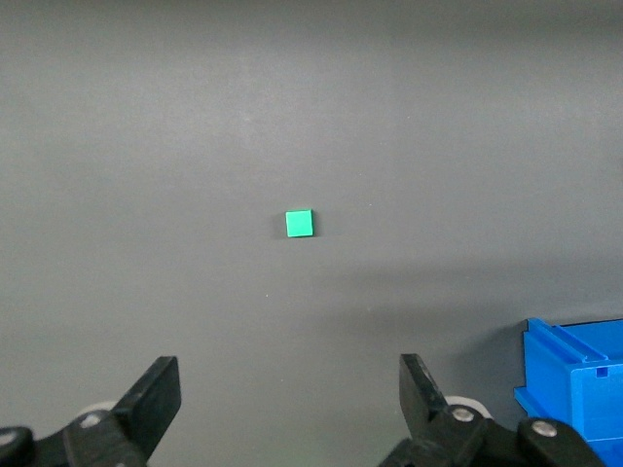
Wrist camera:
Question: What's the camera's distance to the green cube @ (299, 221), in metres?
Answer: Approx. 0.547m.

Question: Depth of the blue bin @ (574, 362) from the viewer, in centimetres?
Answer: Approx. 47.2cm.

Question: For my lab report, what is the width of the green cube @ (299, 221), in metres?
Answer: Approx. 0.037m.

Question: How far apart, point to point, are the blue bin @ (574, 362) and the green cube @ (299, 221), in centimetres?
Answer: Approx. 40.2cm.

